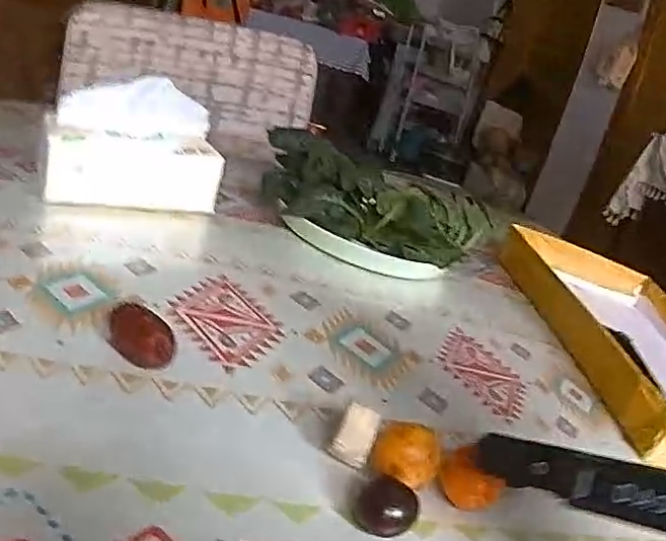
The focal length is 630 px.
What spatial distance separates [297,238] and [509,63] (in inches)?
148.22

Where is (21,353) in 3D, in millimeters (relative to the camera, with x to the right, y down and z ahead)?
(-153, 38, 280)

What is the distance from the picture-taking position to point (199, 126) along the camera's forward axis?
0.505 meters

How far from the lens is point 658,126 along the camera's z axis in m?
2.649

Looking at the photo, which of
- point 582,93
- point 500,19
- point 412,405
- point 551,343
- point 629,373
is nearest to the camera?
point 412,405

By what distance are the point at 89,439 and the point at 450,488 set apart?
0.561ft

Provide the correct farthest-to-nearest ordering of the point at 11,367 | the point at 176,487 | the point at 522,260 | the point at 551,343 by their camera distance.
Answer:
the point at 522,260, the point at 551,343, the point at 11,367, the point at 176,487

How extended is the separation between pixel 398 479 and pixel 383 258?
25.5 cm

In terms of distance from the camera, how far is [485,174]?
367.5cm

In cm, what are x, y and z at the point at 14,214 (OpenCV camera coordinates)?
(-22.6, -4.8, 41.1)

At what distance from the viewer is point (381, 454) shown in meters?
0.276

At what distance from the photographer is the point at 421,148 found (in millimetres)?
4036

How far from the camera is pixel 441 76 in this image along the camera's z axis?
3.996 metres

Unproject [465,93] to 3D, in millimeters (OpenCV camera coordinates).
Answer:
(928, -1191, 4030)

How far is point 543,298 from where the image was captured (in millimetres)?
569

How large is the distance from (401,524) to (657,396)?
0.267 meters

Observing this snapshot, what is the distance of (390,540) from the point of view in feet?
0.848

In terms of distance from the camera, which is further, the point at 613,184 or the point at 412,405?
the point at 613,184

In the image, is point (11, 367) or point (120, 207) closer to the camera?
point (11, 367)

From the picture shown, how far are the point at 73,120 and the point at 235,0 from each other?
2479 millimetres

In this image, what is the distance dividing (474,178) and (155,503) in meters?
3.708

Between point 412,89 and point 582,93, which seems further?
point 412,89

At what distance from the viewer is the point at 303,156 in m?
0.563
